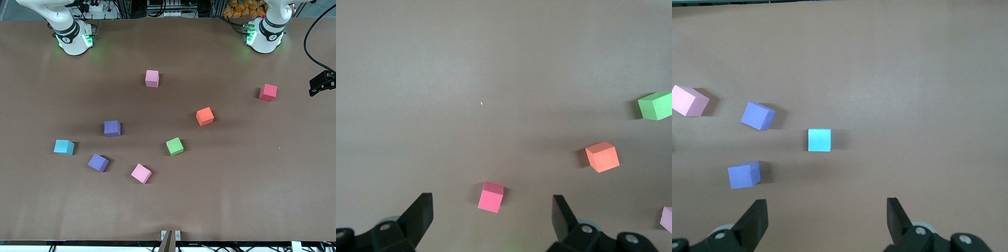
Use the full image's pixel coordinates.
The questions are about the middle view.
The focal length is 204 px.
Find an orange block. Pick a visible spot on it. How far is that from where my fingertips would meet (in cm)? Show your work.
Where the fingertips would meet: at (492, 205), depth ≈ 16.4 cm
Orange block: at (601, 156), depth ≈ 55.4 cm
Ahead = object depth − fingertip depth = 55.4 − 16.4 = 39.0 cm
Right of the fingertips ≈ 27.4 cm
Down from the fingertips ≈ 1.4 cm
Straight-line distance = √(ahead² + right² + down²) = √(39.0² + 27.4² + 1.4²) = 47.7 cm
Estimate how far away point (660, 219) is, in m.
0.66
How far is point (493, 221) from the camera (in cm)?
65.6
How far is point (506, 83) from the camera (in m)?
0.58
